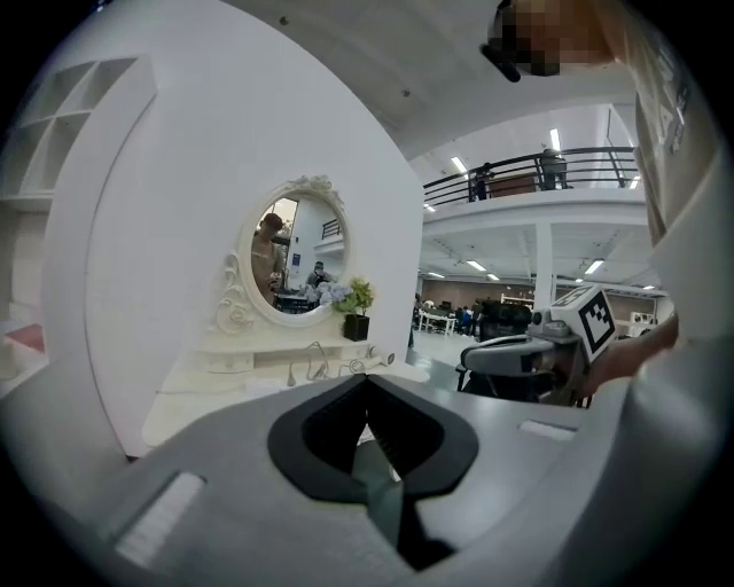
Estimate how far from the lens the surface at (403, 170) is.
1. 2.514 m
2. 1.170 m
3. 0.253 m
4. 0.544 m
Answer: 2
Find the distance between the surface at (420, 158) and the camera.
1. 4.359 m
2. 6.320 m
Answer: 1
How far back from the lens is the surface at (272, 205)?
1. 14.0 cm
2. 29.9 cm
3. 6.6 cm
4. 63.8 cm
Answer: 4
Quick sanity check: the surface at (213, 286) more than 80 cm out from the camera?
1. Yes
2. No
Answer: 2
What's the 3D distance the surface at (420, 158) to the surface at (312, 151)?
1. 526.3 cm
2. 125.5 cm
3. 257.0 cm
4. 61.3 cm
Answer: 1
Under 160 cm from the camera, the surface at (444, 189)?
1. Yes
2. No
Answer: 2
